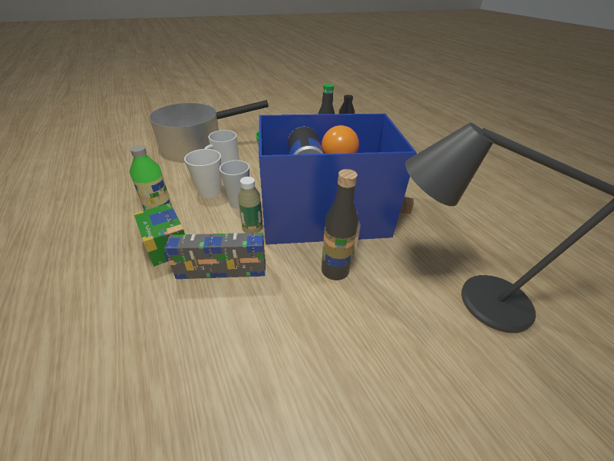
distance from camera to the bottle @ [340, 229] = 0.551 metres
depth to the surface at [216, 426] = 0.436 metres
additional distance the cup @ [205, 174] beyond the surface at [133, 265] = 0.131 metres
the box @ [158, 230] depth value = 0.630 metres
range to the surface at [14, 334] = 0.530 metres
